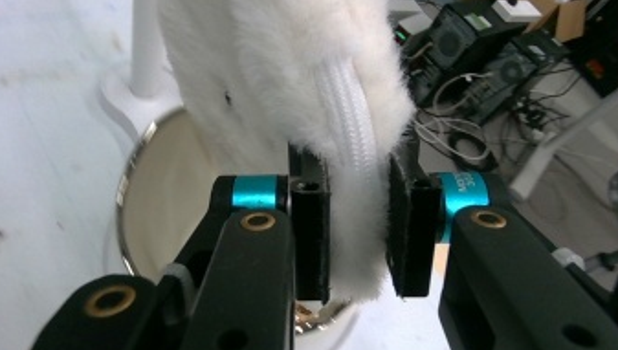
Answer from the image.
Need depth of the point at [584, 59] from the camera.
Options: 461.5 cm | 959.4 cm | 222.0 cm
222.0 cm
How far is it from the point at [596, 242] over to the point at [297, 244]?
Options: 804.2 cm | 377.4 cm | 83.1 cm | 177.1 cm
177.1 cm
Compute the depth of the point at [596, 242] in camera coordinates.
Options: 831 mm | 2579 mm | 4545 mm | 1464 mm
1464 mm
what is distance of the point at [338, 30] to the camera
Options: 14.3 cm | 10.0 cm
10.0 cm
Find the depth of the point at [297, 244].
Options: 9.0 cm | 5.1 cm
9.0 cm
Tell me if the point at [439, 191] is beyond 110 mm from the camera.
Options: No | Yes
No
